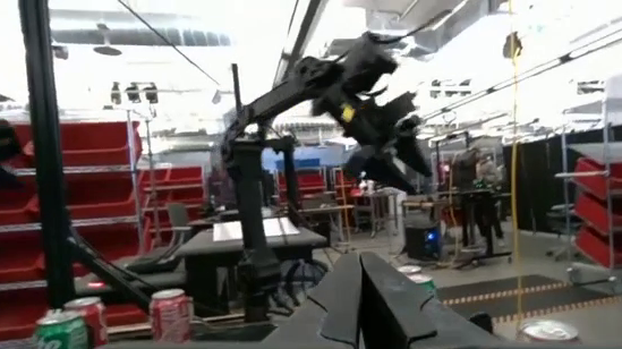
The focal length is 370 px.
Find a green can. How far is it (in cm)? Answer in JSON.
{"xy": [60, 326], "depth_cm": 55.9}
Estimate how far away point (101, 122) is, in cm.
241.9
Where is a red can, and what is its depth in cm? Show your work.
Position in the image: (169, 305)
Edge pixels: (151, 316), (189, 316)
Size in pixels = 189 - 151 = 38 px
Actual size: about 6.5 cm
Distance = focal length * actual size / size in pixels = 370 * 6.5 / 38 = 63.3 cm
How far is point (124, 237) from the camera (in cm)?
241.1
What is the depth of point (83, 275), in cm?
86.2
